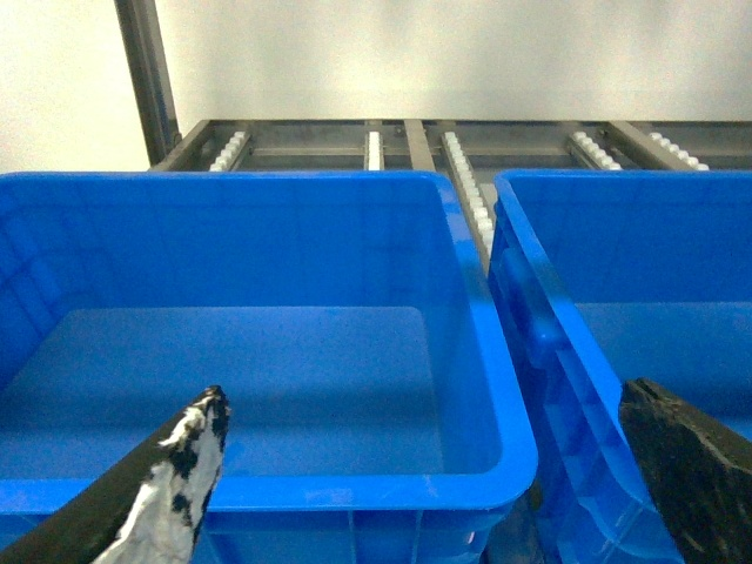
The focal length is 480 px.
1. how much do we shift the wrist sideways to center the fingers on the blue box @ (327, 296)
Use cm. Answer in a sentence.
To line the gripper up with the blue box @ (327, 296), it needs to move 6.9 centimetres left.
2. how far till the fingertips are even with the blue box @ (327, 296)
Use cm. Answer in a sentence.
Along where the gripper points, the separation between its tips and the blue box @ (327, 296) is 36.5 centimetres.
